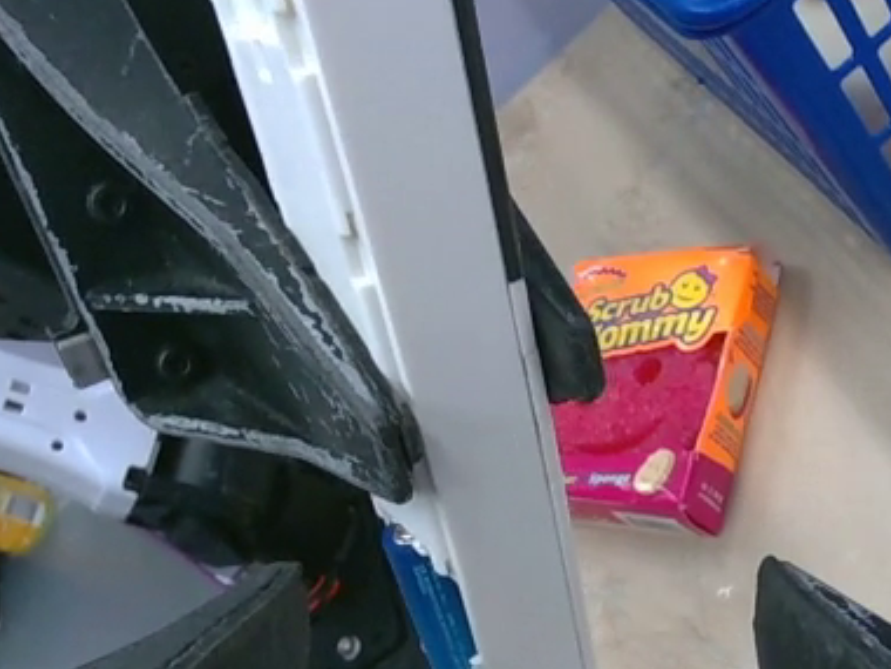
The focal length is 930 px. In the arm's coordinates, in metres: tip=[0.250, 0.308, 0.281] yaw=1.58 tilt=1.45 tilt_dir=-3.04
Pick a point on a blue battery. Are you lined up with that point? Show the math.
Blue battery: pixel (432, 595)
Going straight down, the gripper lands at: (528, 578)
Error right in the picture: about -0.016 m
Error up in the picture: about -0.001 m
Picture right, in the arm's axes = (cos(yaw), sin(yaw)) = (cos(1.58), sin(1.58)) = (-0.009, 1.000)
Picture up, in the arm's axes = (-sin(yaw), cos(yaw)) = (-1.000, -0.009)
Move = error right * picture right + error up * picture up = -0.016 * (-0.009, 1.000) + (-0.001) * (-1.000, -0.009) = (0.001, -0.016) m
Target = tip + move = (0.250, 0.308) + (0.001, -0.016) = (0.251, 0.292) m
Distance to move = sqrt(0.001^2 + (-0.016)^2) = 0.016 m
Lined up (within 0.02 m)? 0.016 < 0.02, so yes
